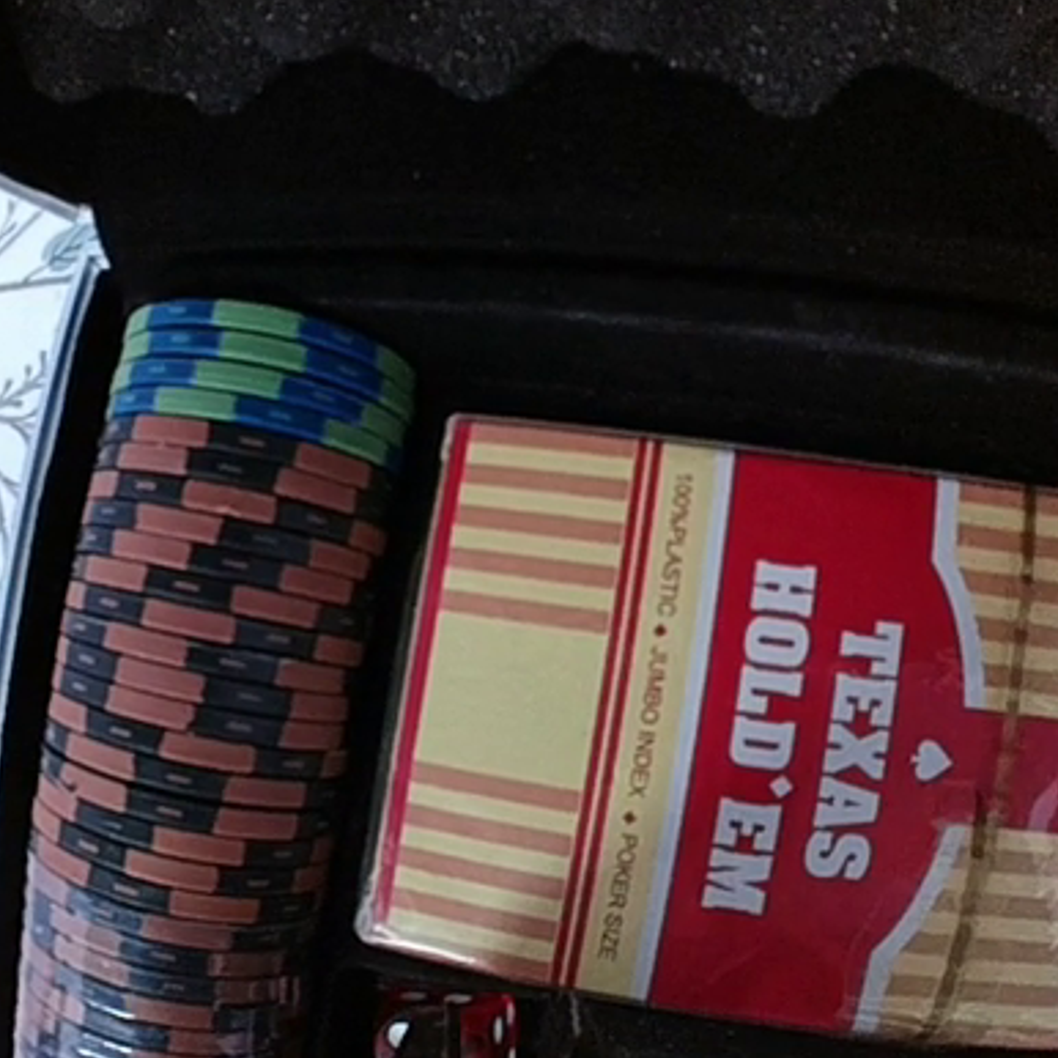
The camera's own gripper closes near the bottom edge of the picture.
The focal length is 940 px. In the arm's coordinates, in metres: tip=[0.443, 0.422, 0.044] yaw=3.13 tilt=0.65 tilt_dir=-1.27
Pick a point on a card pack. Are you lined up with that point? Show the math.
Card pack: pixel (757, 735)
Where the gripper would land if lowered vertically: (525, 1008)
Gap right in the picture ≈ 0.029 m
Gap up in the picture ≈ 0.034 m
Picture right, in the arm's axes = (cos(yaw), sin(yaw)) = (cos(3.13), sin(3.13)) = (-1.000, 0.012)
Picture up, in the arm's axes = (-sin(yaw), cos(yaw)) = (-0.012, -1.000)
Move = gap right * picture right + gap up * picture up = 0.029 * (-1.000, 0.012) + 0.034 * (-0.012, -1.000) = (-0.029, -0.034) m
Goal = tip + move = (0.443, 0.422) + (-0.029, -0.034) = (0.414, 0.388) m
Distance to move = sqrt((-0.029)^2 + (-0.034)^2) = 0.045 m
Lined up (within 0.02 m)? 0.045 >= 0.02, so no
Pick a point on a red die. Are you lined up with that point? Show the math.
Red die: pixel (489, 1042)
Where the gripper would land if lowered vertically: (525, 1008)
Gap right in the picture ≈ -0.005 m
Gap up in the picture ≈ -0.005 m
Picture right, in the arm's axes = (cos(yaw), sin(yaw)) = (cos(3.13), sin(3.13)) = (-1.000, 0.012)
Picture up, in the arm's axes = (-sin(yaw), cos(yaw)) = (-0.012, -1.000)
Move = gap right * picture right + gap up * picture up = -0.005 * (-1.000, 0.012) + (-0.005) * (-0.012, -1.000) = (0.005, 0.005) m
Goal = tip + move = (0.443, 0.422) + (0.005, 0.005) = (0.448, 0.427) m
Distance to move = sqrt(0.005^2 + 0.005^2) = 0.007 m
Lined up (within 0.02 m)? 0.007 < 0.02, so yes
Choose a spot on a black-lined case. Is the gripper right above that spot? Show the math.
Black-lined case: pixel (703, 217)
Where the gripper would land if lowered vertically: (525, 1008)
Gap right in the picture ≈ 0.027 m
Gap up in the picture ≈ 0.087 m
Picture right, in the arm's axes = (cos(yaw), sin(yaw)) = (cos(3.13), sin(3.13)) = (-1.000, 0.012)
Picture up, in the arm's axes = (-sin(yaw), cos(yaw)) = (-0.012, -1.000)
Move = gap right * picture right + gap up * picture up = 0.027 * (-1.000, 0.012) + 0.087 * (-0.012, -1.000) = (-0.028, -0.087) m
Goal = tip + move = (0.443, 0.422) + (-0.028, -0.087) = (0.415, 0.335) m
Distance to move = sqrt((-0.028)^2 + (-0.087)^2) = 0.091 m
Lined up (within 0.02 m)? 0.091 >= 0.02, so no
